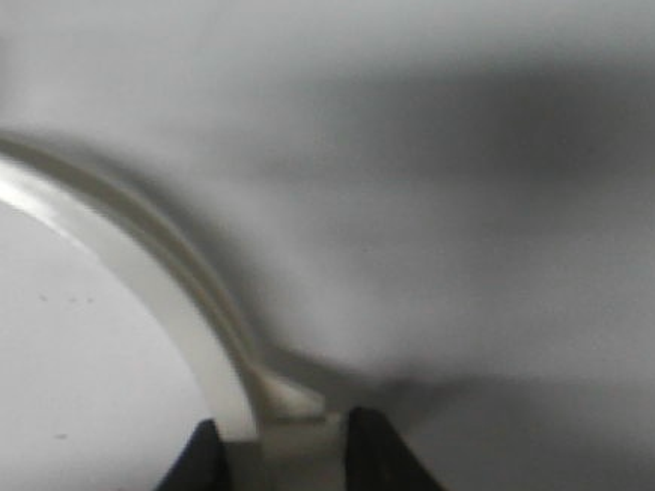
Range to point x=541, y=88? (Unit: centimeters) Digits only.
12.7

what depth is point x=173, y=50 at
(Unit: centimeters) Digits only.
12.7

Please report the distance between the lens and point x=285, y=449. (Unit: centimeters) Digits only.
11.5

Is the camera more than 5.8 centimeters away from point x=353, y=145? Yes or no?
yes

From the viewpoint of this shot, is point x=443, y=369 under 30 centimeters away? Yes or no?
yes

